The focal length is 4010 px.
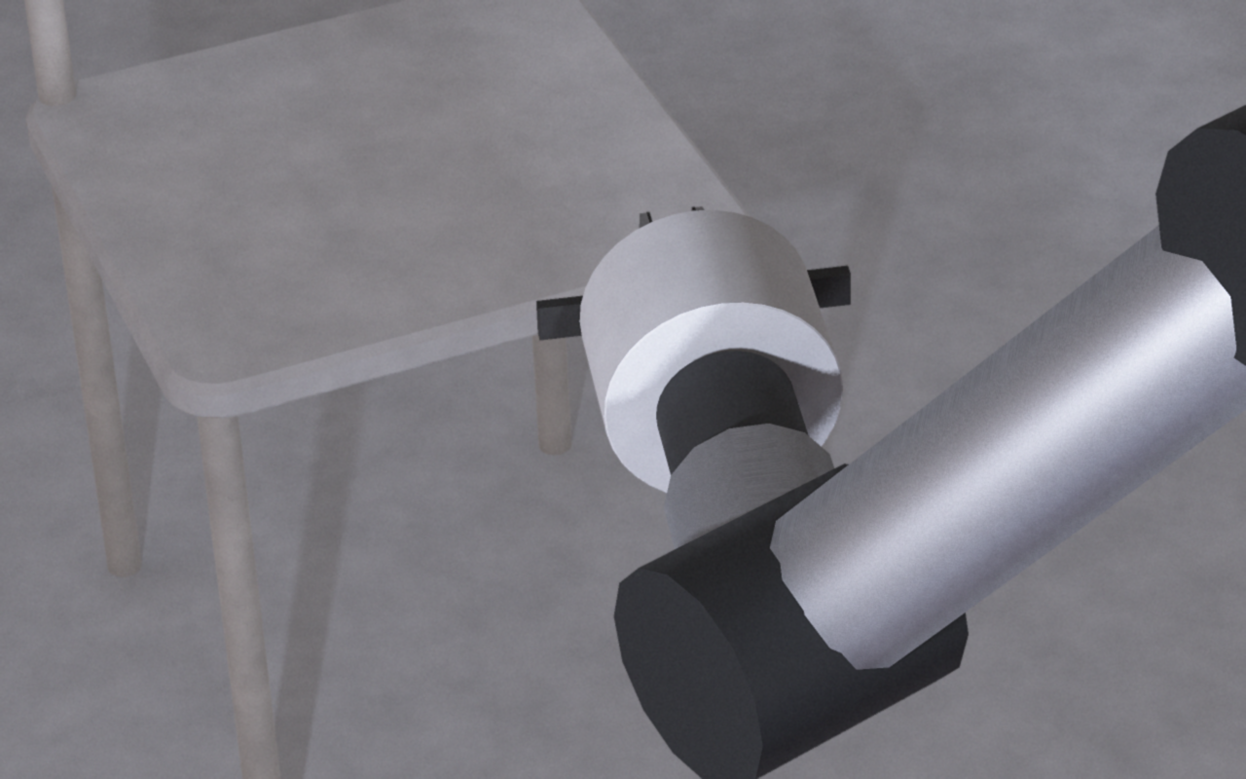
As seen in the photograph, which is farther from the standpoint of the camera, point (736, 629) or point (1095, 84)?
point (1095, 84)

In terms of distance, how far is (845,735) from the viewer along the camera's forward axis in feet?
10.156

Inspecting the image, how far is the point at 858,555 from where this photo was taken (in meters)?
1.246

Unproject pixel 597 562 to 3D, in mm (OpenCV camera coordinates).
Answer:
(-21, 141, 3271)

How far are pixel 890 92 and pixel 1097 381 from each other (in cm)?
264.0

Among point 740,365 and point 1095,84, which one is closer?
point 740,365

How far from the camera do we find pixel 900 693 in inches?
50.98

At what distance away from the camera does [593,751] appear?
309.1cm

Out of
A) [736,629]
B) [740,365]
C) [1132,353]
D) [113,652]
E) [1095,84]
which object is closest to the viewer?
[1132,353]

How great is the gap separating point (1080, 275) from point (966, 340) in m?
0.141

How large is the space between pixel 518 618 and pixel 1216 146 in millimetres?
2118

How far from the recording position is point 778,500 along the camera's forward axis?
51.29 inches

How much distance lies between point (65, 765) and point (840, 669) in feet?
6.263

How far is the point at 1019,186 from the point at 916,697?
70.8cm

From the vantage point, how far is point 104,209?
113.66 inches

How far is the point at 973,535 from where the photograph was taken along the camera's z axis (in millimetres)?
1224

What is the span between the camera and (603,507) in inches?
130.97

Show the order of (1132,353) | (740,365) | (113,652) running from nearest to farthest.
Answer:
(1132,353), (740,365), (113,652)

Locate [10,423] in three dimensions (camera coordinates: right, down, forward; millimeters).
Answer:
(-526, 29, 3446)

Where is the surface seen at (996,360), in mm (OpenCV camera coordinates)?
(113, -9, 1219)

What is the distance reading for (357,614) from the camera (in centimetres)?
322.9

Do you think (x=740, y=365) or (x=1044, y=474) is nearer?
(x=1044, y=474)

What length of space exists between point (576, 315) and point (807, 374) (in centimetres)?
9.4
